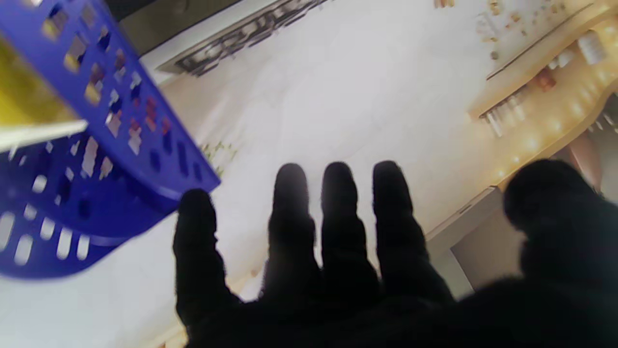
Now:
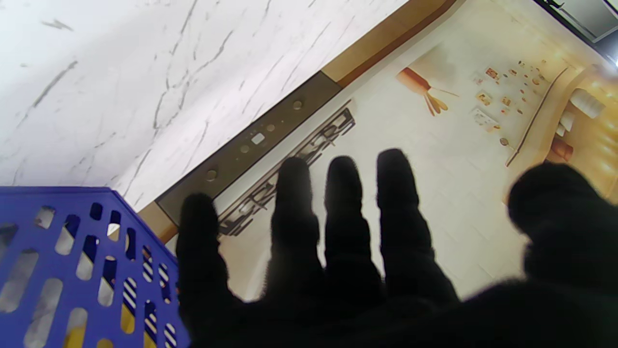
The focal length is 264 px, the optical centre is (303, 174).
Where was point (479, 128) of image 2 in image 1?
[477, 35]
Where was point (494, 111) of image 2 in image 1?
[499, 24]
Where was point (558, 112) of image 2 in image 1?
[560, 47]
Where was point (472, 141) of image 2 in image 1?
[464, 47]
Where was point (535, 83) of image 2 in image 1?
[553, 10]
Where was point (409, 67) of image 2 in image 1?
out of view
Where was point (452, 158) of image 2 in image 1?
[437, 57]
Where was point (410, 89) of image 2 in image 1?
out of view
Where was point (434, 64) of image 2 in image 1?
out of view
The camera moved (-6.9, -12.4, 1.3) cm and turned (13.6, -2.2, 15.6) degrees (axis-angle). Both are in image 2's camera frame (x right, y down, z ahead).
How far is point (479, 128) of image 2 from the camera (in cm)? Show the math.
Match in image 1: (477, 35)
Lens distortion: small
With the camera's turn undone = (477, 35) rotated by (-13.6, 2.2, -15.6) degrees = (440, 67)
Parallax in y = 67 − 128 = -61 px
Pixels from centre = 67 − 174 = -107 px
Depth = (focal length × move down − pixels from centre × move ahead) / parallax = (264 × (-12.4) − (-107) × 1.3) / (-61) = (-3273.6 − (-139.1)) / (-61) = -3134.5 / (-61) = 51.4 cm
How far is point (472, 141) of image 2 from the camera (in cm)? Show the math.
Match in image 1: (464, 47)
Lens distortion: small
With the camera's turn undone = (464, 47) rotated by (-13.6, 2.2, -15.6) degrees = (432, 79)
Parallax in y = 79 − 141 = -62 px
Pixels from centre = 79 − 174 = -95 px
Depth = (focal length × move down − pixels from centre × move ahead) / parallax = (264 × (-12.4) − (-95) × 1.3) / (-62) = (-3273.6 − (-123.5)) / (-62) = -3150.1 / (-62) = 50.8 cm
